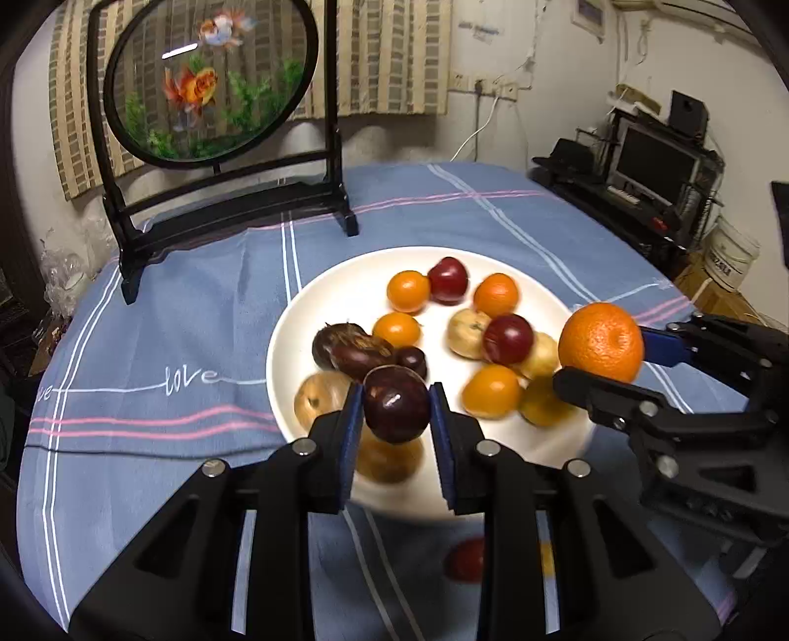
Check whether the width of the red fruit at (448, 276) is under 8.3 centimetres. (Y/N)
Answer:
Y
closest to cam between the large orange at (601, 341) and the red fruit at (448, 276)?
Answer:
the large orange
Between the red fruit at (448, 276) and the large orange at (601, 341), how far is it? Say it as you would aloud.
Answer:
seventeen centimetres
